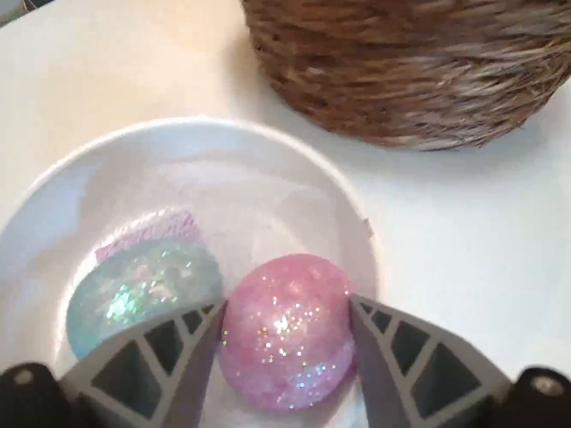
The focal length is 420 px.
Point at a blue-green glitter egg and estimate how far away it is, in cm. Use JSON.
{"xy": [152, 280], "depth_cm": 12.6}
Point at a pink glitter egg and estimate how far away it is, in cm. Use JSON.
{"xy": [286, 351], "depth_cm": 10.6}
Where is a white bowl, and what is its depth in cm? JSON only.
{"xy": [263, 197], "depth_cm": 17.7}
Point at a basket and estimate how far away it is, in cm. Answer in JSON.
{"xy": [408, 25], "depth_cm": 16.2}
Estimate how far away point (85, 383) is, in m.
0.08
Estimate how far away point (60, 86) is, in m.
0.26
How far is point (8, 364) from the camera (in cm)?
12.7
